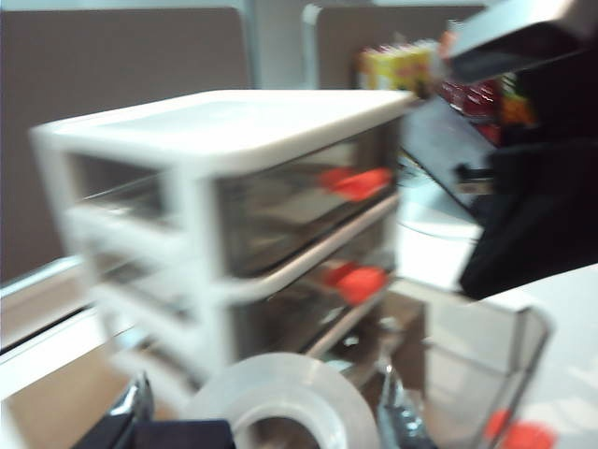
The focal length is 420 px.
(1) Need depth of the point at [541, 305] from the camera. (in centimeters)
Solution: It's roughly 44.0 cm from the lens.
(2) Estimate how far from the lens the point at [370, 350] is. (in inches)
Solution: The depth is 10.3 in.
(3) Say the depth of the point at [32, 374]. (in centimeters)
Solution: Around 43.1 cm.
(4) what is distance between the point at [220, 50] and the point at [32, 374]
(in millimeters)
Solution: Roughly 495 mm.
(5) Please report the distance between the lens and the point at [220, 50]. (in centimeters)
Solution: 65.2 cm, roughly.
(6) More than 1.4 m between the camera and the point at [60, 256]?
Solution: Nope.
